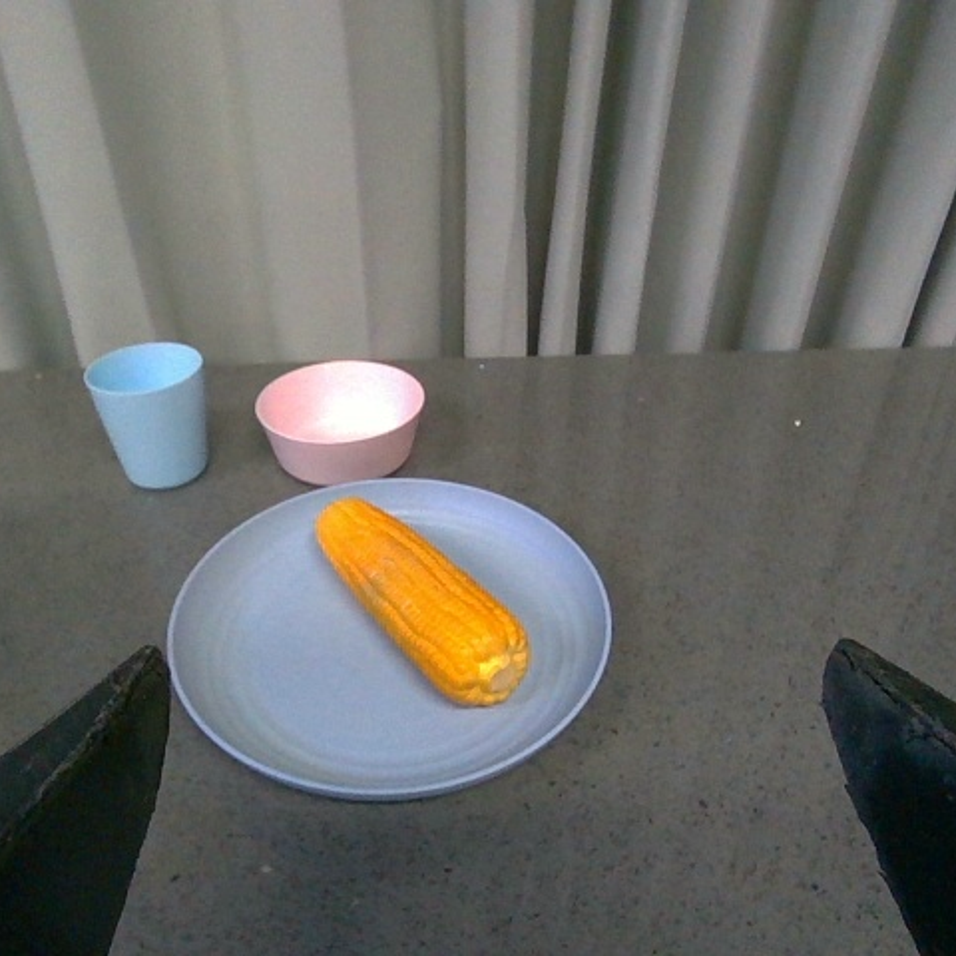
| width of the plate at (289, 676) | 8.6 in |
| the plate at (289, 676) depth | 15.7 in |
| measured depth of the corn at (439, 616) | 14.9 in |
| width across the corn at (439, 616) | 1.9 in |
